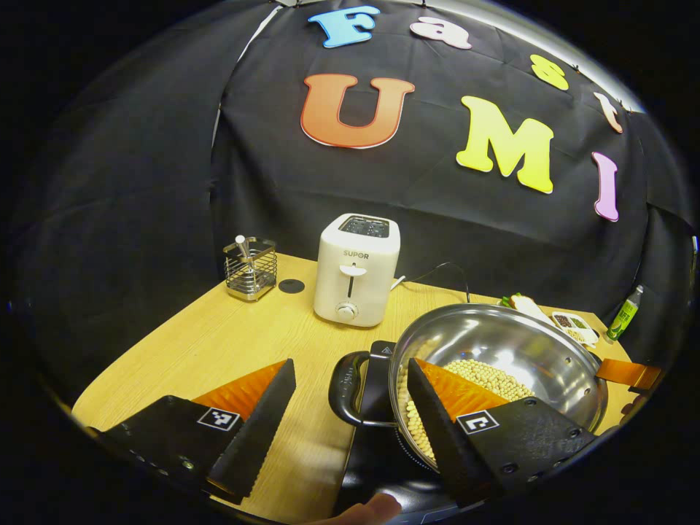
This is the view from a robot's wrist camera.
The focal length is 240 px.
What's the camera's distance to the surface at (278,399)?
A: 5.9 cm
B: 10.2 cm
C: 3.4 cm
B
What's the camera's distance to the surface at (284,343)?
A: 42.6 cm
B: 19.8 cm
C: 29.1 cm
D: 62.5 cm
C
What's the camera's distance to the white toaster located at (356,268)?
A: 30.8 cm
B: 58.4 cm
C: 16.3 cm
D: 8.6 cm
A
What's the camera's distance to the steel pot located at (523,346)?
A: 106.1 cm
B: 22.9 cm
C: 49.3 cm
B
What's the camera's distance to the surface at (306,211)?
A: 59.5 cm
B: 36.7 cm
A
